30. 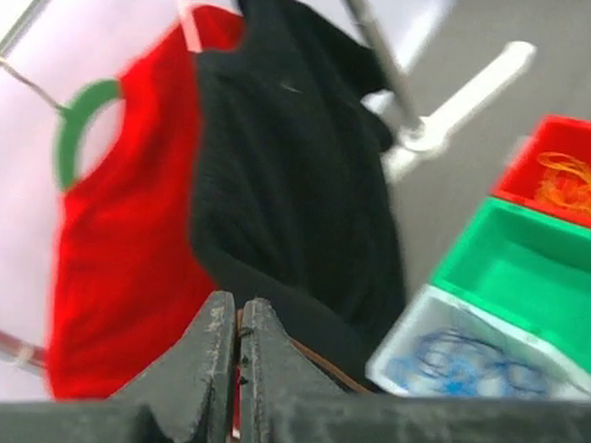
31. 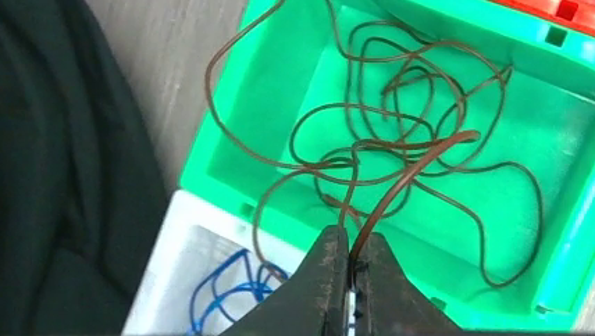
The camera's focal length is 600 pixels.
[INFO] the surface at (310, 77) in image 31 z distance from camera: 324 mm.
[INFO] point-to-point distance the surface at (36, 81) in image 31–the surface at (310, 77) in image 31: 134 mm.
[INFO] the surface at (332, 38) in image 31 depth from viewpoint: 323 mm.
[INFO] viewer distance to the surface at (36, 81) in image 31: 301 mm.
